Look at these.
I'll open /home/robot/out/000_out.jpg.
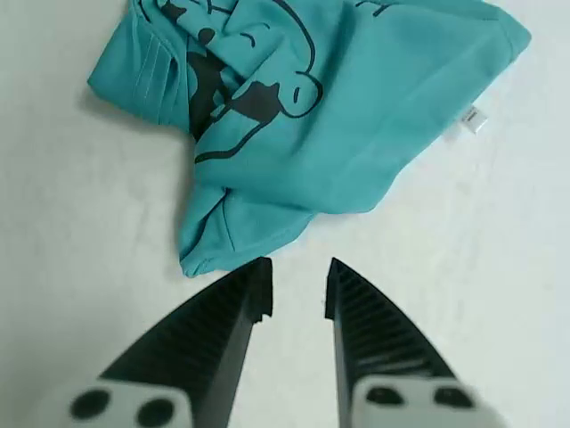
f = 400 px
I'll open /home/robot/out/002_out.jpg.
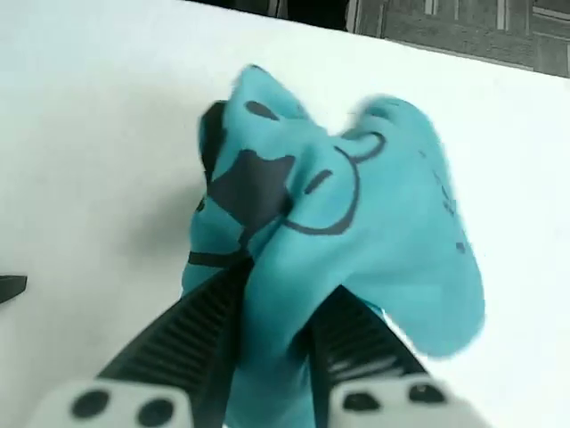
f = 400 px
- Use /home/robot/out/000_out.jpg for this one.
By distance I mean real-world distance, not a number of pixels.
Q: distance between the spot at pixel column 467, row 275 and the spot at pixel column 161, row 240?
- About 0.192 m.
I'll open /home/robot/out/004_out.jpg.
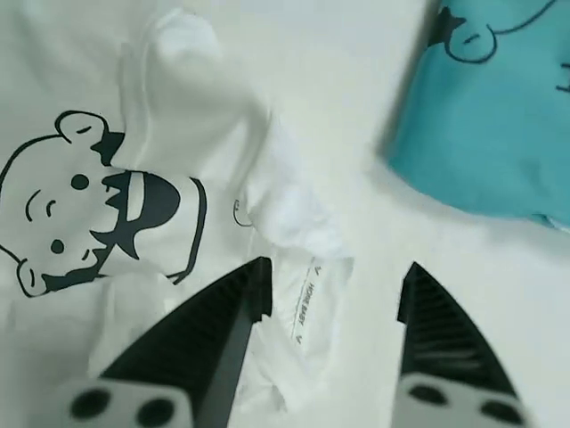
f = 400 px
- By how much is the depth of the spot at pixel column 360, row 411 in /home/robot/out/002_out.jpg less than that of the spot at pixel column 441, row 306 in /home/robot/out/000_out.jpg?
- 0.182 m.
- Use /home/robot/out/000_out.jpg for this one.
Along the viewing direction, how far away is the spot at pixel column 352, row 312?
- About 0.106 m.
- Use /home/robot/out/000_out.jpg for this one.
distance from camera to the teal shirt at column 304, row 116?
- About 0.222 m.
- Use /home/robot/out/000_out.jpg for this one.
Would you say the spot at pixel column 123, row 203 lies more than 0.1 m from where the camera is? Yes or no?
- Yes.
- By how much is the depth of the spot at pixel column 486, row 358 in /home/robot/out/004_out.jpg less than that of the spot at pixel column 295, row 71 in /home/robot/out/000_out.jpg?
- 0.143 m.
